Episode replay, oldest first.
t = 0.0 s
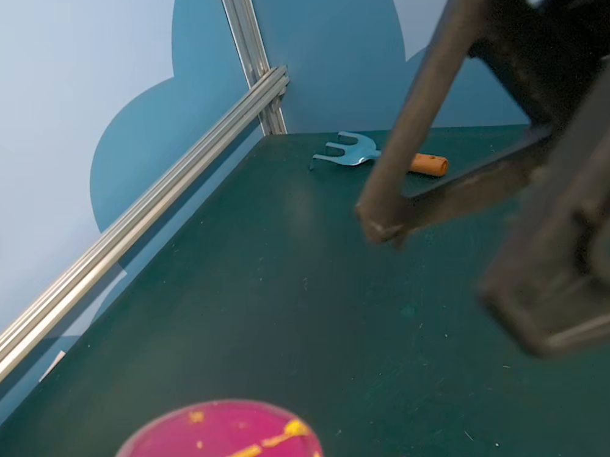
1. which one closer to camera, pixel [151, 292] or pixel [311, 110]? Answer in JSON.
{"answer": "pixel [151, 292]"}
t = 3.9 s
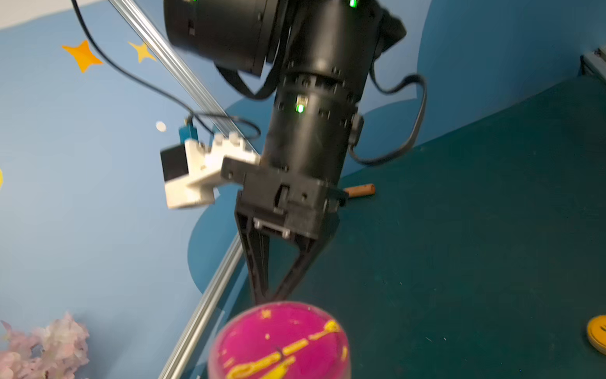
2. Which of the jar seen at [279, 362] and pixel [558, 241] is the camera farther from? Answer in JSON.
{"answer": "pixel [558, 241]"}
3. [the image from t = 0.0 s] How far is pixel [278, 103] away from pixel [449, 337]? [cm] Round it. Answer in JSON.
{"answer_cm": 51}
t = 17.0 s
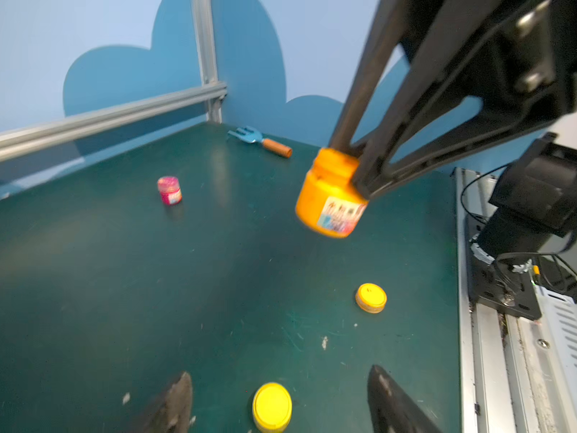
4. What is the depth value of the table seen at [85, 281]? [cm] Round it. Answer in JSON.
{"answer_cm": 27}
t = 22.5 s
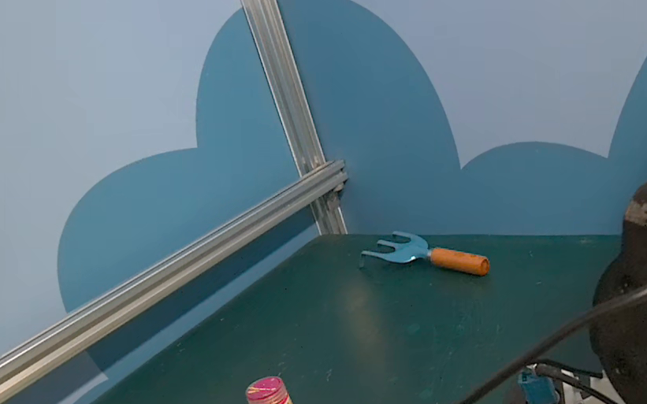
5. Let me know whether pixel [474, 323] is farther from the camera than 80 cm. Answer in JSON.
{"answer": false}
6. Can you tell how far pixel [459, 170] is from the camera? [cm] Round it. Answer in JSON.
{"answer_cm": 74}
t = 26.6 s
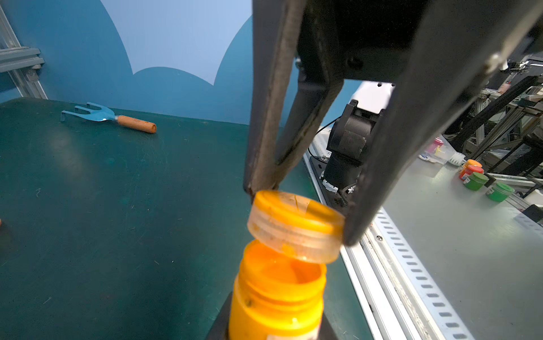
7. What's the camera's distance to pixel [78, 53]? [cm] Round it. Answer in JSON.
{"answer_cm": 45}
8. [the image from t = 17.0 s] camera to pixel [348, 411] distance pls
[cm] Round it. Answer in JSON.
{"answer_cm": 20}
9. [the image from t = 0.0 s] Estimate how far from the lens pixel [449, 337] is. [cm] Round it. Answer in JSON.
{"answer_cm": 39}
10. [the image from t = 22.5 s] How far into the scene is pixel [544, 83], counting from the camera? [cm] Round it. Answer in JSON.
{"answer_cm": 63}
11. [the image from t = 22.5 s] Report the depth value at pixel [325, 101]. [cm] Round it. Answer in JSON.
{"answer_cm": 84}
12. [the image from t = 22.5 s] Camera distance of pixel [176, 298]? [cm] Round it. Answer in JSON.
{"answer_cm": 71}
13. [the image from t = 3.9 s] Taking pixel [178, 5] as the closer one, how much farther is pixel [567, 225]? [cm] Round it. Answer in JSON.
{"answer_cm": 20}
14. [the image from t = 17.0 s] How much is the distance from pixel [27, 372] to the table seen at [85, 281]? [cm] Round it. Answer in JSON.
{"answer_cm": 10}
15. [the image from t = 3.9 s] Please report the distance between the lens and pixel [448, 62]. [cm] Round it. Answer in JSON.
{"answer_cm": 54}
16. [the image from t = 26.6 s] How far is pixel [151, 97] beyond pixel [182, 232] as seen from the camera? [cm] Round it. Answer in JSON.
{"answer_cm": 25}
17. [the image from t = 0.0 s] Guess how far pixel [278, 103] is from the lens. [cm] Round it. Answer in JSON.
{"answer_cm": 76}
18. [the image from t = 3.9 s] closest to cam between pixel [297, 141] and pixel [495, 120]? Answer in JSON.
{"answer": "pixel [297, 141]"}
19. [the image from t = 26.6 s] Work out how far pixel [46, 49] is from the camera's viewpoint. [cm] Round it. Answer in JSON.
{"answer_cm": 44}
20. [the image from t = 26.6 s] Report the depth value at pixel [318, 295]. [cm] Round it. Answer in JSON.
{"answer_cm": 6}
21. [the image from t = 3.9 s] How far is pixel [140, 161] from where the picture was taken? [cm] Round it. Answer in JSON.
{"answer_cm": 55}
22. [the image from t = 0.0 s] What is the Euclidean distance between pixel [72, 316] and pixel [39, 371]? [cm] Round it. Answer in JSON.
{"answer_cm": 7}
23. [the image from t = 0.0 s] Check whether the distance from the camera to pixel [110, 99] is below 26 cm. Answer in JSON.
{"answer": false}
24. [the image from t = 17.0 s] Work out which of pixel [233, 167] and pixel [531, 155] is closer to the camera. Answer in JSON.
{"answer": "pixel [531, 155]"}
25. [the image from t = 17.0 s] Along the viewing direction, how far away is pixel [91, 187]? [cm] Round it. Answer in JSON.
{"answer_cm": 42}
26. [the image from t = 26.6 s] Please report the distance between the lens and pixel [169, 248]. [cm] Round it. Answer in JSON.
{"answer_cm": 24}
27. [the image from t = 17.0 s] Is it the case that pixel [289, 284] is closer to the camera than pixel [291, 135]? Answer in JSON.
{"answer": true}
